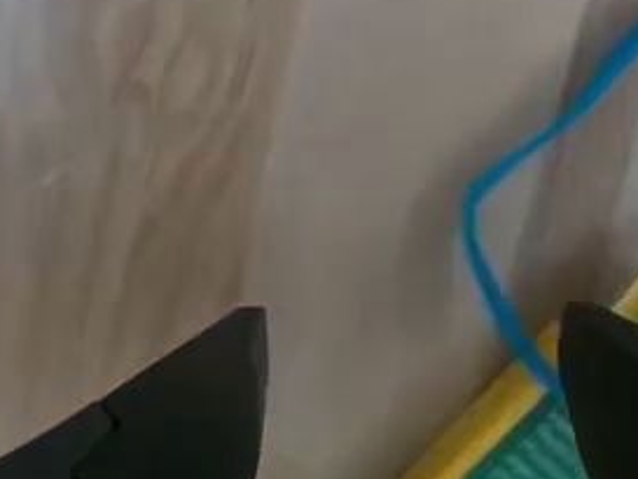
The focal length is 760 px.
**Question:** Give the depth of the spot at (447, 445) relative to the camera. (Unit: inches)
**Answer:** 4.8 inches

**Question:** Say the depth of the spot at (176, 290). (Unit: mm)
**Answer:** 117 millimeters

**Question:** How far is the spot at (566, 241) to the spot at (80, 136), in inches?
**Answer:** 3.1 inches

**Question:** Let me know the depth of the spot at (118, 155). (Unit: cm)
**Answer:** 11.1 centimeters

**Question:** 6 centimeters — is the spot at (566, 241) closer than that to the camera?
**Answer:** no

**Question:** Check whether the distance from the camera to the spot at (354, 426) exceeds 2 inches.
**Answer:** yes

